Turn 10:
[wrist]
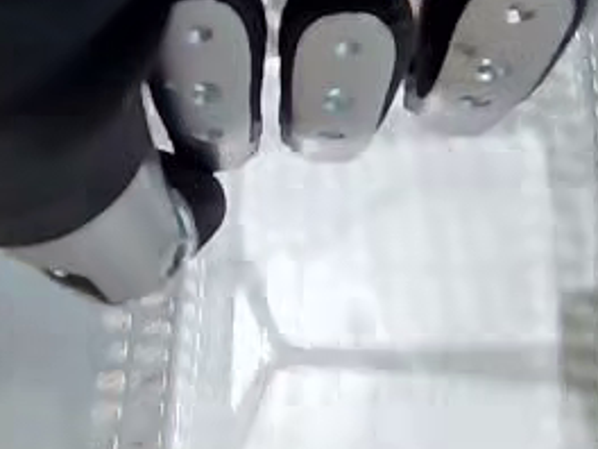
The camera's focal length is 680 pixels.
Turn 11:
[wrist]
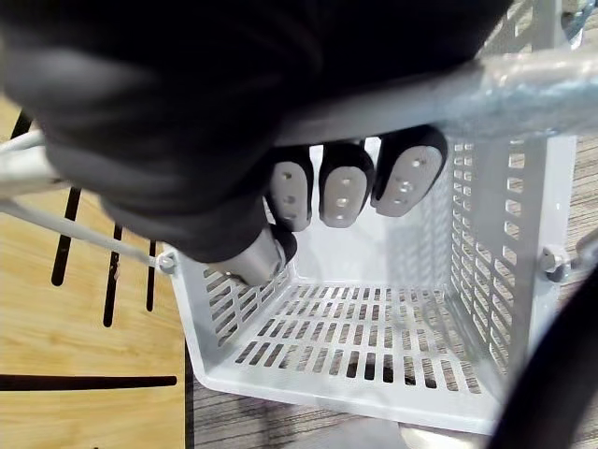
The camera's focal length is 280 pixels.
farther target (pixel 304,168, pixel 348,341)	Pixel 348,341.
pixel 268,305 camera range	35.9 cm.
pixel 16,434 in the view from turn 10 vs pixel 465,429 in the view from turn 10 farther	Pixel 465,429 in the view from turn 10.
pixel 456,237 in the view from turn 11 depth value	30.5 cm.
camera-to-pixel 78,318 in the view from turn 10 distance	28.4 cm.
